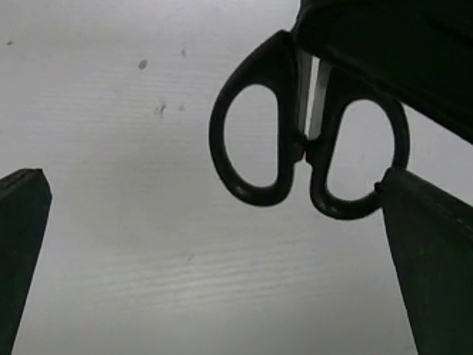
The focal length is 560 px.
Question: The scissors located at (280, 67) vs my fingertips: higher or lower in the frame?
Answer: The scissors located at (280, 67) is higher in the frame.

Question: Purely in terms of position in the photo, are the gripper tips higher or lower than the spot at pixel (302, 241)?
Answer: The gripper tips are higher in the photo.

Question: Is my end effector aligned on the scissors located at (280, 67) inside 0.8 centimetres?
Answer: no

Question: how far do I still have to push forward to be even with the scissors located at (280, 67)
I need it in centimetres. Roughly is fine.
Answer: Still 4 centimetres.

